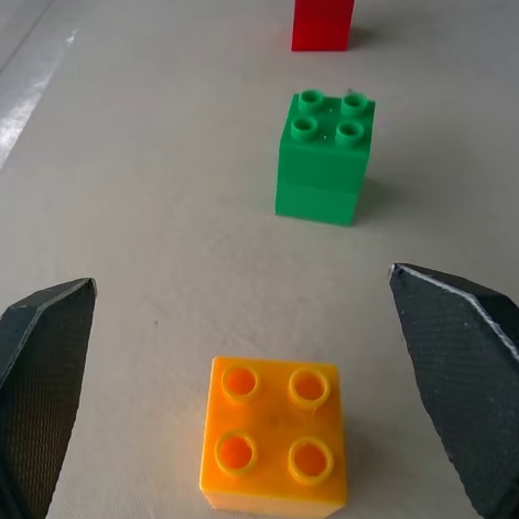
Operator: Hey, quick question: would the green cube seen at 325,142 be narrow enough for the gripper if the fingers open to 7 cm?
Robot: yes
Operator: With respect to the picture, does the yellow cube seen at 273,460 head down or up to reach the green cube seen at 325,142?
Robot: up
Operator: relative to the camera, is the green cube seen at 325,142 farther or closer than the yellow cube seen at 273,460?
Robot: farther
